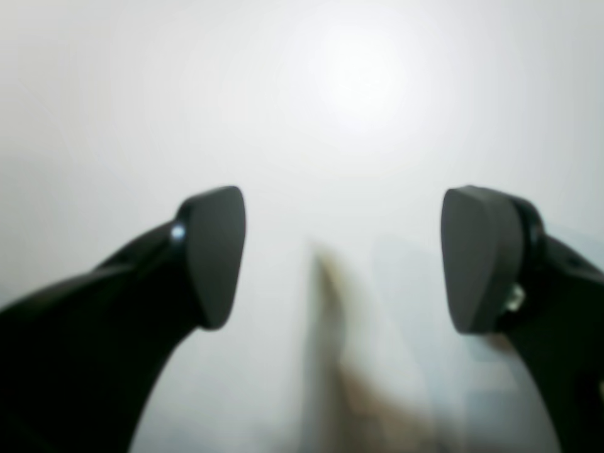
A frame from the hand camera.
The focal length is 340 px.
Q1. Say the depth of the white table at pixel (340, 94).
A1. Depth: 17.5 cm.

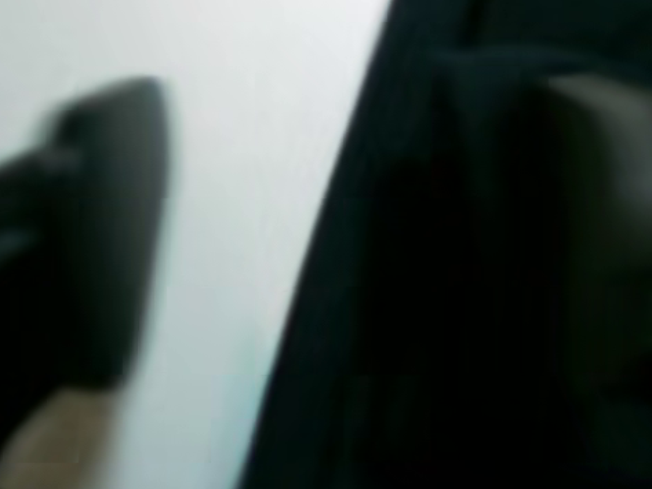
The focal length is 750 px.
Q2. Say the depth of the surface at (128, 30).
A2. Depth: 18.7 cm.

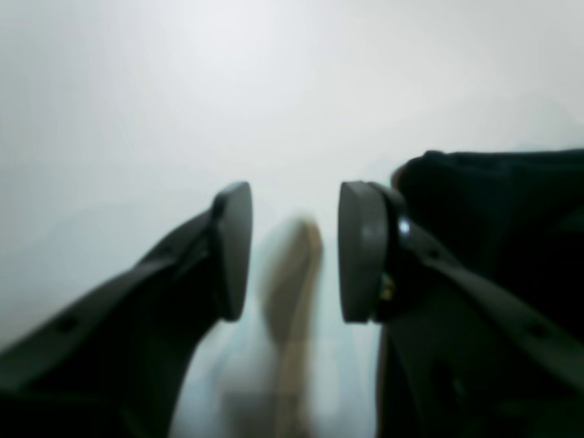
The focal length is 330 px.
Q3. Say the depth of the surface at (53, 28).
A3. Depth: 11.6 cm.

